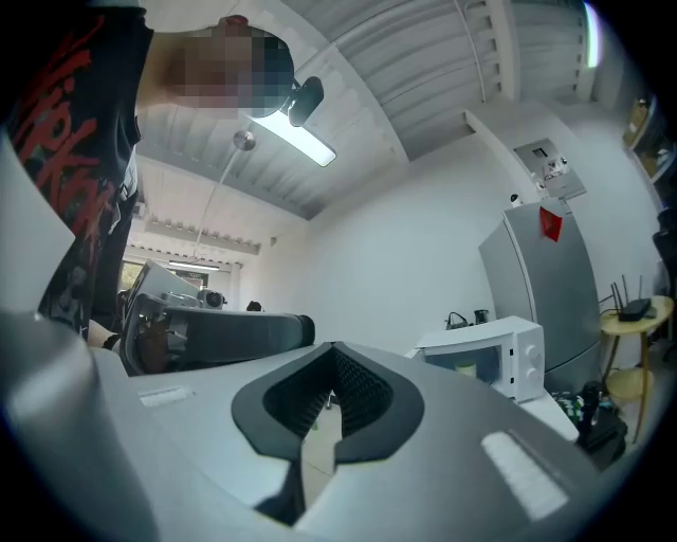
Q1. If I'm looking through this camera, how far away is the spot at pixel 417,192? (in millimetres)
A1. Close to 1527 mm.

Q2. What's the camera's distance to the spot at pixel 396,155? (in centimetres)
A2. 156.2 cm, roughly.

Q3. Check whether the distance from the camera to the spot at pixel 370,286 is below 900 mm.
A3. No

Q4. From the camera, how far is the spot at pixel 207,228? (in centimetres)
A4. It's roughly 252.2 cm from the lens.

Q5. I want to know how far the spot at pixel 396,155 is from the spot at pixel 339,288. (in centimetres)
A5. They're about 172.9 cm apart.

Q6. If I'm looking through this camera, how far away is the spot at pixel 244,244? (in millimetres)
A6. I'd say 3333 mm.

